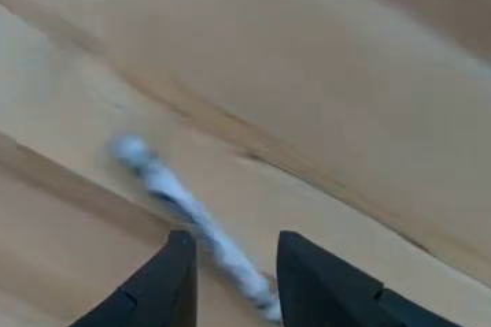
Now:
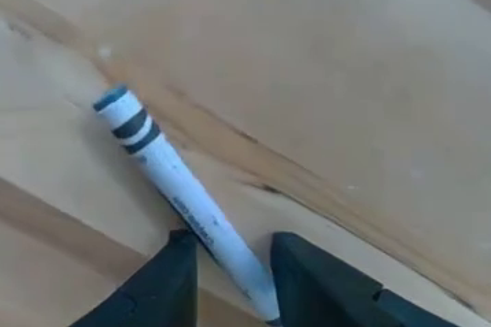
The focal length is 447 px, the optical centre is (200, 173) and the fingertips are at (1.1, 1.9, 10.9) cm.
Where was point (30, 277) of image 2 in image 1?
[70, 240]
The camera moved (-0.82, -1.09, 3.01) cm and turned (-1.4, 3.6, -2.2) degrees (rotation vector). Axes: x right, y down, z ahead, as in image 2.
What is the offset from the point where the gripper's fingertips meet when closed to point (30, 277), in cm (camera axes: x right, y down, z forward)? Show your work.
Match in image 1: (70, 240)
Lens distortion: small
Corrected for the turn = (70, 240) rotated by (1.4, -3.6, 2.2) degrees = (37, 224)
Shift in y = 224 - 277 = -53 px
Pixels from centre = 224 - 173 = 51 px
Depth = (focal length * move down - pixels from centre * move ahead) / shift = (447 * (-1.09) - 51 * 3.01) / (-53) = (-487.23 - 153.51) / (-53) = -640.74 / (-53) = 12.1 cm
Right of the camera = (x - centre x) * depth / focal length = (30 - 200) * 12.1 / 447 = -4.6 cm
Down from the camera = (y - centre y) * depth / focal length = (277 - 173) * 12.1 / 447 = 2.8 cm
Offset = (right, down, depth) - fingertips = (-4.6, 2.8, 12.1) - (1.1, 1.9, 10.9) = (-5.7, 0.9, 1.2) cm
Would closing now pinch that exact spot? no
